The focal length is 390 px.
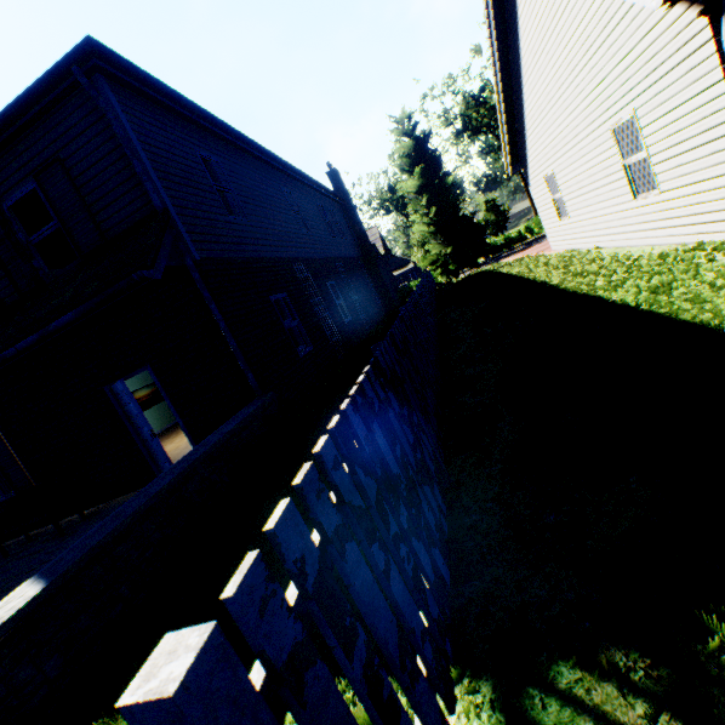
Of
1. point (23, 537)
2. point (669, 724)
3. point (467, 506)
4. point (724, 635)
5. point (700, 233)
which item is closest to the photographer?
point (669, 724)

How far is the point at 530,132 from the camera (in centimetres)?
1206

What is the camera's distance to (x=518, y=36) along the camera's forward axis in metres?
10.1

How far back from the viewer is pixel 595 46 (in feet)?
23.4

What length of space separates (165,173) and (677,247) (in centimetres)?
935

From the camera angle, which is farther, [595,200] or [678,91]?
[595,200]

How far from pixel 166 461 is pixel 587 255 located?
1137 centimetres

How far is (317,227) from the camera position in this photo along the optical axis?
1550cm

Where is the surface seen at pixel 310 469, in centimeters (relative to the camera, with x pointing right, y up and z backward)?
(-17, -35, -125)

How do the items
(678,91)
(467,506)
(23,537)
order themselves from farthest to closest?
(23,537), (678,91), (467,506)

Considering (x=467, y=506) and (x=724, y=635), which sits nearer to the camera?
(x=724, y=635)

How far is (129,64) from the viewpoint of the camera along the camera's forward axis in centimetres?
644

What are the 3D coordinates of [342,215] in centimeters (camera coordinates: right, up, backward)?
(-113, 822, -2164)

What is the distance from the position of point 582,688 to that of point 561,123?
38.3ft

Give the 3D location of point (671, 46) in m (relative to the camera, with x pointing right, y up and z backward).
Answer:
(4.36, 4.46, -5.50)

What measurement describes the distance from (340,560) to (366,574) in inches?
6.9

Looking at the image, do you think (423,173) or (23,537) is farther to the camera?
(423,173)

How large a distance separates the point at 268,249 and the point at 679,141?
8388 mm

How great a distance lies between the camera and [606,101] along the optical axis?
24.7ft

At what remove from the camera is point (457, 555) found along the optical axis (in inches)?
101

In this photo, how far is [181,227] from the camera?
22.1 feet

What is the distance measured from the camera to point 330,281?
14125 mm

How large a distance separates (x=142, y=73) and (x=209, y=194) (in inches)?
85.2
